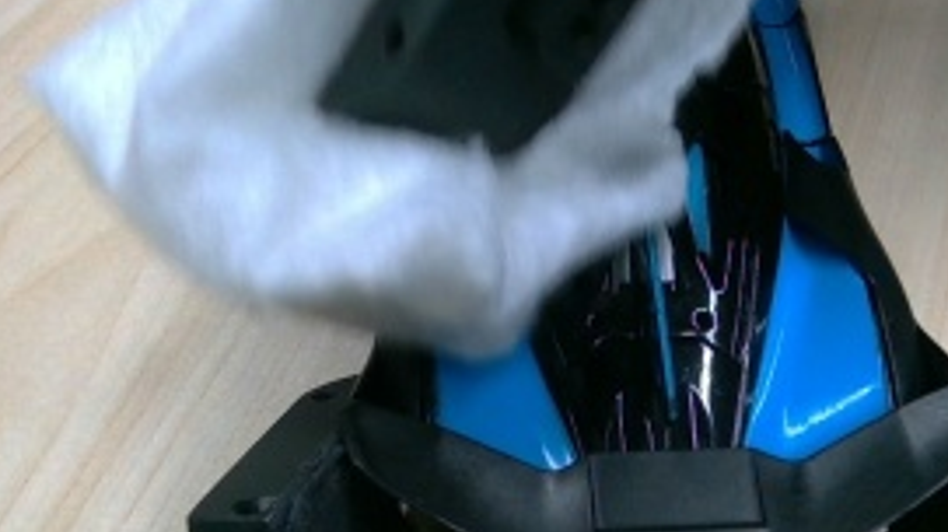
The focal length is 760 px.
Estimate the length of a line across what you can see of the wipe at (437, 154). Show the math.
Actual size: about 5.5 cm
Edge pixels: (82, 154), (683, 154)
Size in pixels = 683 - 82 = 601 px
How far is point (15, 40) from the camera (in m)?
0.150
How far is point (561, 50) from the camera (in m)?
0.068
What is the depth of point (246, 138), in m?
0.062
